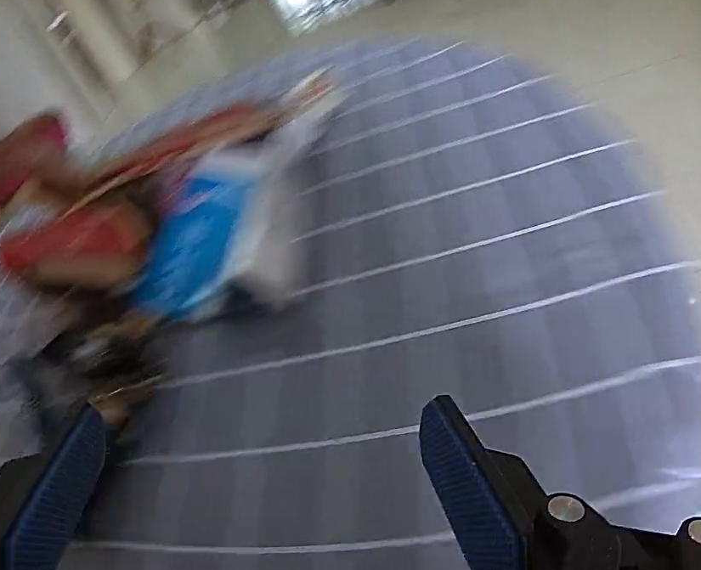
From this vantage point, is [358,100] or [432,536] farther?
[358,100]

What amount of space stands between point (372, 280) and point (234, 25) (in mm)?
3934

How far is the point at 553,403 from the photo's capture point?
0.15m

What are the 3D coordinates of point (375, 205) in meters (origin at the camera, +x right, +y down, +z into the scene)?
(0.013, -0.038, 0.249)

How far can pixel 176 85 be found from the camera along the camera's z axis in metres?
3.02

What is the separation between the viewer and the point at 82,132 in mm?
2947

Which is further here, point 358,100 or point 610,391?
point 358,100

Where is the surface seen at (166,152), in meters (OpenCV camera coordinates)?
(-0.109, -0.080, 0.294)

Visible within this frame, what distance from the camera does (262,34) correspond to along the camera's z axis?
10.060ft

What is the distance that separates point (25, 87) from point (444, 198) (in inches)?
132.84

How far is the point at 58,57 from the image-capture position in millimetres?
2776

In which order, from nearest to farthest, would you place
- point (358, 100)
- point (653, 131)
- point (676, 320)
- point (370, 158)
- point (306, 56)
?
point (676, 320), point (370, 158), point (358, 100), point (306, 56), point (653, 131)

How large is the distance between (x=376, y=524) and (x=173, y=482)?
0.08m

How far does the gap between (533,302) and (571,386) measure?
3.7cm

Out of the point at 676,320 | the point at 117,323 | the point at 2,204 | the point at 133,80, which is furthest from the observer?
the point at 133,80

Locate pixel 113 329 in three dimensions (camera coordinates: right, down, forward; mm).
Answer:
(-111, 21, 229)

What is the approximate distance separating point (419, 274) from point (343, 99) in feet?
0.59

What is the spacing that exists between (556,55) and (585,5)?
50.1 centimetres

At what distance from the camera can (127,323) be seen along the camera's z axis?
9.14 inches

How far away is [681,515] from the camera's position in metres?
0.11

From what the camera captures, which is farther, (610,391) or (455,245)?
(455,245)

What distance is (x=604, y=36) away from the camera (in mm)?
1652

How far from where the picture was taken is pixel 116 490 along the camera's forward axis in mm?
182
